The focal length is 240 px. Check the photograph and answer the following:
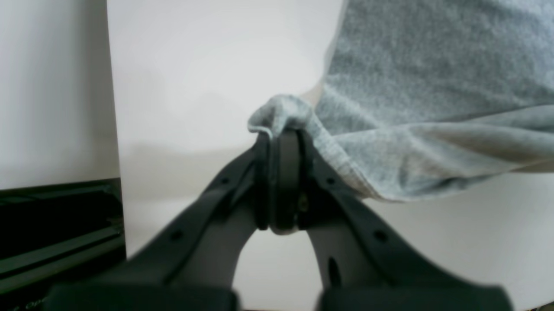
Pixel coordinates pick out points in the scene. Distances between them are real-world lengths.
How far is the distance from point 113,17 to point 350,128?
1.040ft

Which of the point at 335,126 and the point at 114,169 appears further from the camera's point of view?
the point at 114,169

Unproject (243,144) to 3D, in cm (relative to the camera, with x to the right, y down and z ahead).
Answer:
(-3.9, -1.4, 24.1)

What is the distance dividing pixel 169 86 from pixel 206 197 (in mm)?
232

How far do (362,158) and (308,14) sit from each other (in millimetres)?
148

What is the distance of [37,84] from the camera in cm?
37.2

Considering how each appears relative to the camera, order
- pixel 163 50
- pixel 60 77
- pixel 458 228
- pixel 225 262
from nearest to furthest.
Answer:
pixel 225 262, pixel 458 228, pixel 163 50, pixel 60 77

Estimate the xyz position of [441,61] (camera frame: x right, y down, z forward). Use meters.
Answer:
(0.130, -0.079, 0.191)

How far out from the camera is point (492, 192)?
0.619ft

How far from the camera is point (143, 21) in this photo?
0.274m

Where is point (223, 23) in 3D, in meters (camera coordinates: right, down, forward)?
(-0.061, -0.142, 0.247)

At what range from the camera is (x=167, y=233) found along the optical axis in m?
0.063

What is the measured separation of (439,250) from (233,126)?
22.1cm

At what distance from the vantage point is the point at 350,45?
8.29 inches

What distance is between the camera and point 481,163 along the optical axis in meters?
0.179

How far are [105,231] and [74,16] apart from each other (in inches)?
27.45

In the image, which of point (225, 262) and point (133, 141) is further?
point (133, 141)

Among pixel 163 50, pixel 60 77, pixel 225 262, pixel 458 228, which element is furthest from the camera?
pixel 60 77

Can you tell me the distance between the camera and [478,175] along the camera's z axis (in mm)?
184

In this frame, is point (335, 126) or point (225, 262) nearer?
point (225, 262)

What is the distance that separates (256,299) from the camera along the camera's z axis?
0.238 m

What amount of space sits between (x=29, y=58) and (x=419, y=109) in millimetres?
553

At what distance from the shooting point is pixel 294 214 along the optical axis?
0.099m
